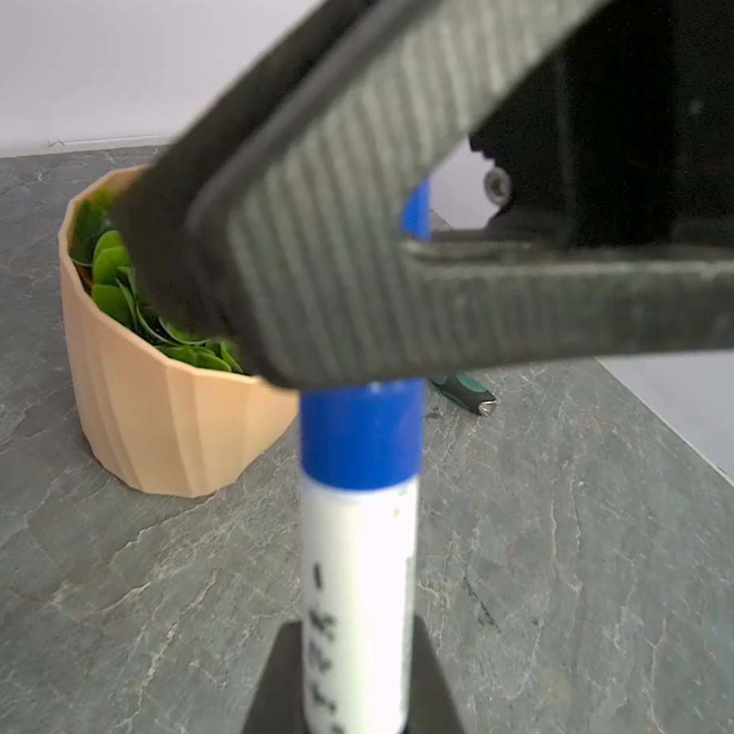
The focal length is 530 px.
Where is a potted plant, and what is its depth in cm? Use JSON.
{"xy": [180, 418], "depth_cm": 22.0}
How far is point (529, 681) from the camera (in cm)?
31.0
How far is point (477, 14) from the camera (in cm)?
3.9
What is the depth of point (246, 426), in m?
0.235
